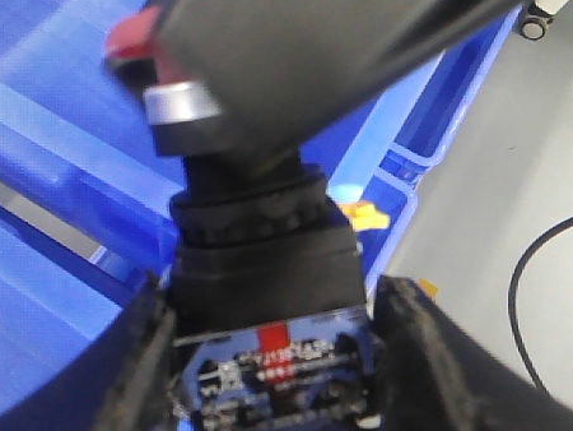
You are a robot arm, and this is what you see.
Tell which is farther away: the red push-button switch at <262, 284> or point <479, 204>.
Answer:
Point <479, 204>
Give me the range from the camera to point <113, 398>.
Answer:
About 0.078m
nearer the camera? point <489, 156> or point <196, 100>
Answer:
Point <196, 100>
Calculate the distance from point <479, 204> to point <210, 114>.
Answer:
About 1.389m
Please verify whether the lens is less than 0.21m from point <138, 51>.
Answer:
Yep
